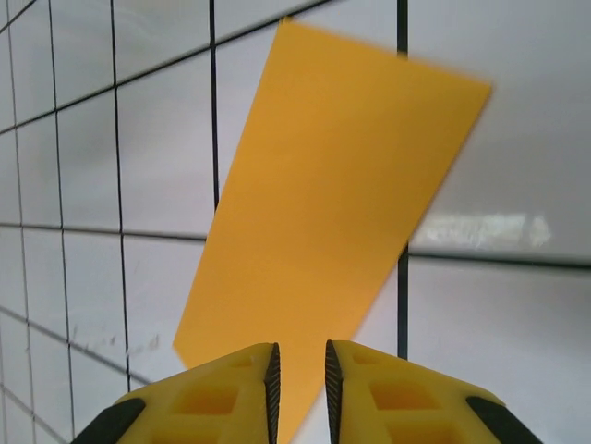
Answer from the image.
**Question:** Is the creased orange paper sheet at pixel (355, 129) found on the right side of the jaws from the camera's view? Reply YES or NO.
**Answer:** YES

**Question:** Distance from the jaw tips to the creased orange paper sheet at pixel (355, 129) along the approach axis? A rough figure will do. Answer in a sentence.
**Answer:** Looking down the gripper's axis, the fingertips are behind the creased orange paper sheet at pixel (355, 129) by 0.07 m.

